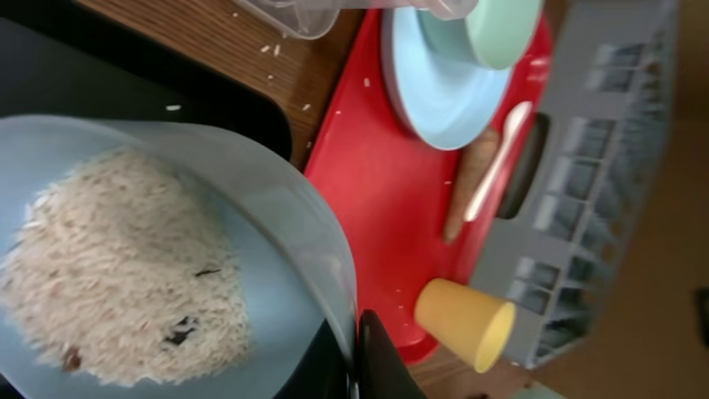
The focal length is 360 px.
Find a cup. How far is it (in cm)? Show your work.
Position in the image: (463, 316)
Endpoints: (416, 308), (506, 341)
Apparent size = √((506 − 416)² + (341 − 308)²) = 96 px
Actual size ≈ 9.9 cm
Depth = focal length × actual size ÷ apparent size = 360 × 9.9 ÷ 96 = 37.1 cm
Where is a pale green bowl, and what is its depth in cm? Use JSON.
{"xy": [485, 39], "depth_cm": 29.5}
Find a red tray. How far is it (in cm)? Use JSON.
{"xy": [378, 173], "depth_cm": 28.8}
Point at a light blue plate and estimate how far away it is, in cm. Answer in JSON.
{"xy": [447, 92], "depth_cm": 31.3}
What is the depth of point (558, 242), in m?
0.433
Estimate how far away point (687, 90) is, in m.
0.775
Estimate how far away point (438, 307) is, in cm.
37.2
